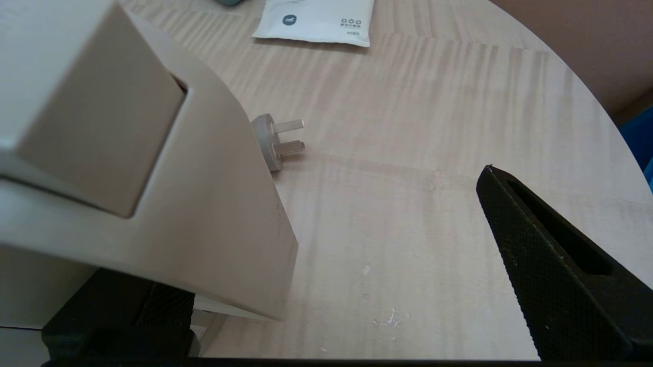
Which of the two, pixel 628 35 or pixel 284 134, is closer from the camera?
pixel 284 134

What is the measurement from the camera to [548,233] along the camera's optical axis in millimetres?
78

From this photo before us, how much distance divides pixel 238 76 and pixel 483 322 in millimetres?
250

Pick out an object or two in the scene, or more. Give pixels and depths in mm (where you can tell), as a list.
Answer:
- plug (275,139): 229 mm
- flat packet (315,21): 266 mm
- handle (203,214)

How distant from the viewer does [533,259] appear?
79 mm

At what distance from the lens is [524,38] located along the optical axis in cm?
28.0

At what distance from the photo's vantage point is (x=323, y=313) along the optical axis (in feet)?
0.651

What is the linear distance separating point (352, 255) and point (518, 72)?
0.201 m

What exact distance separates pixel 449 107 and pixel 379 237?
11.6 centimetres

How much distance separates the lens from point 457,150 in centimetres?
23.9

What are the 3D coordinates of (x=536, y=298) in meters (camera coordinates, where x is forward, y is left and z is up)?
(0.078, -0.050, -0.028)

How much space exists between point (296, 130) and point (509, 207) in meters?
0.180

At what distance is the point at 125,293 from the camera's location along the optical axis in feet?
0.214

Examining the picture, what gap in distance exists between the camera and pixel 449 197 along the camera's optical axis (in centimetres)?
22.8

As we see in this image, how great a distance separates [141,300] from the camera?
6.5 cm

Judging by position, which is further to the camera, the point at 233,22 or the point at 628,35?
the point at 628,35

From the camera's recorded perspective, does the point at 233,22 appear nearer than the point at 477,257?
No

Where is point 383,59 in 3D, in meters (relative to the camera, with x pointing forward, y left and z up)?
(0.271, -0.045, 0.103)
